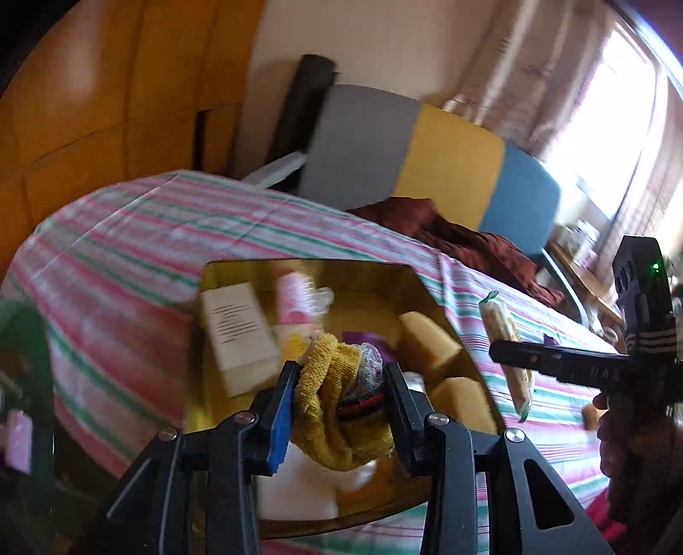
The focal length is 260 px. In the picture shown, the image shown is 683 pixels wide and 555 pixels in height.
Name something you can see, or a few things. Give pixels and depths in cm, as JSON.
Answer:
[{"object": "pink packet", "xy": [295, 299], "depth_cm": 29.1}, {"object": "gold box", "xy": [310, 270], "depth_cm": 33.2}, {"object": "white carton", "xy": [239, 337], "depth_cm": 21.3}]

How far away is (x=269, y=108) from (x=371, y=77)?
53.7 cm

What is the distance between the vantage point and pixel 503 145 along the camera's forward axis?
789mm

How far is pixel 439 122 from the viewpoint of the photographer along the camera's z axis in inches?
31.60

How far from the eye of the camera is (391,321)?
34.7 centimetres

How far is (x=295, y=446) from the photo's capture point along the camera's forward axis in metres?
0.181

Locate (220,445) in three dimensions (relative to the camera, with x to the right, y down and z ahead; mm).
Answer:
(-34, 42, 61)

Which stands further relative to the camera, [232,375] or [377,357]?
[232,375]

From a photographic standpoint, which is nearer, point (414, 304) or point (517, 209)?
point (414, 304)

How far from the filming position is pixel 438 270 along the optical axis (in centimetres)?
48.0

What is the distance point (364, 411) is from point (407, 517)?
16.6 cm

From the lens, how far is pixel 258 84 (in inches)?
38.06

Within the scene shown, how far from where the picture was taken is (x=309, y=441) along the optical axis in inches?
3.88

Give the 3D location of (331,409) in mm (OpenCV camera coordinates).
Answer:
(-4, 47, 104)

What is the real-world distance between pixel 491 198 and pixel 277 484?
1135 millimetres

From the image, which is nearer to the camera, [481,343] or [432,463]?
[432,463]

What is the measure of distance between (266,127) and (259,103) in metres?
0.148

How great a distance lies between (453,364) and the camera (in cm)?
28.2
